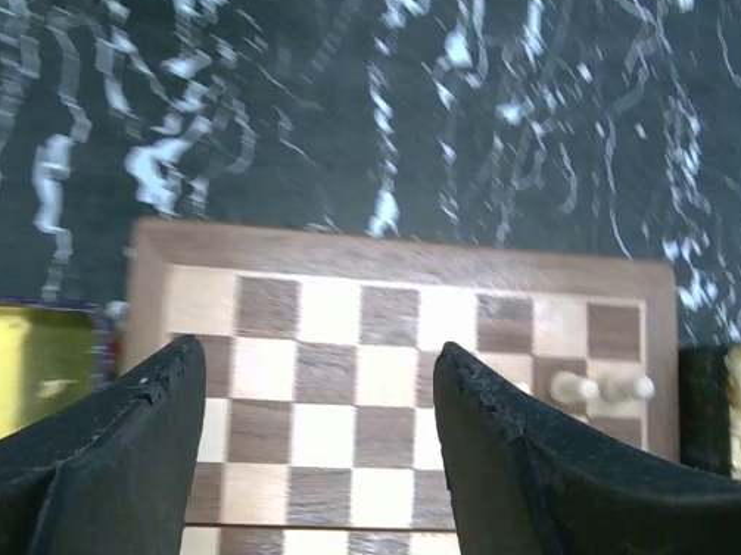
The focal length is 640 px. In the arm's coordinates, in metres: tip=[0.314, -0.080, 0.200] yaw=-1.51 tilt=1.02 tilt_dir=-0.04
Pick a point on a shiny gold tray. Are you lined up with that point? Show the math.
Shiny gold tray: pixel (6, 361)
Going straight down, the gripper lands at: (269, 360)
Error right in the image ≈ -0.127 m
Error up in the image ≈ -0.001 m
Image right, in the arm's axes = (cos(yaw), sin(yaw)) = (cos(-1.51), sin(-1.51)) = (0.061, -0.998)
Image up, in the arm's axes = (-sin(yaw), cos(yaw)) = (0.998, 0.061)
Move = error right * image right + error up * image up = -0.127 * (0.061, -0.998) + (-0.001) * (0.998, 0.061) = (-0.009, 0.127) m
Target = tip + move = (0.314, -0.080) + (-0.009, 0.127) = (0.305, 0.047) m
Length of the move = sqrt((-0.009)^2 + 0.127^2) = 0.127 m
Lined up (within 0.02 m)? 0.127 >= 0.02, so no
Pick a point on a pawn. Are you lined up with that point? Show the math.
Pawn: pixel (575, 389)
Going straight down, the gripper lands at: (269, 360)
Error right in the image ≈ 0.155 m
Error up in the image ≈ -0.015 m
Image right, in the arm's axes = (cos(yaw), sin(yaw)) = (cos(-1.51), sin(-1.51)) = (0.061, -0.998)
Image up, in the arm's axes = (-sin(yaw), cos(yaw)) = (0.998, 0.061)
Move = error right * image right + error up * image up = 0.155 * (0.061, -0.998) + (-0.015) * (0.998, 0.061) = (-0.006, -0.156) m
Target = tip + move = (0.314, -0.080) + (-0.006, -0.156) = (0.308, -0.236) m
Length of the move = sqrt((-0.006)^2 + (-0.156)^2) = 0.156 m
Lined up (within 0.02 m)? 0.156 >= 0.02, so no
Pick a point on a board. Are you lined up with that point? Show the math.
Board: pixel (323, 315)
Going straight down, the gripper lands at: (269, 360)
Error right in the image ≈ 0.026 m
Error up in the image ≈ 0.021 m
Image right, in the arm's axes = (cos(yaw), sin(yaw)) = (cos(-1.51), sin(-1.51)) = (0.061, -0.998)
Image up, in the arm's axes = (-sin(yaw), cos(yaw)) = (0.998, 0.061)
Move = error right * image right + error up * image up = 0.026 * (0.061, -0.998) + 0.021 * (0.998, 0.061) = (0.023, -0.025) m
Target = tip + move = (0.314, -0.080) + (0.023, -0.025) = (0.337, -0.105) m
Length of the move = sqrt(0.023^2 + (-0.025)^2) = 0.034 m
Lined up (within 0.02 m)? 0.034 >= 0.02, so no
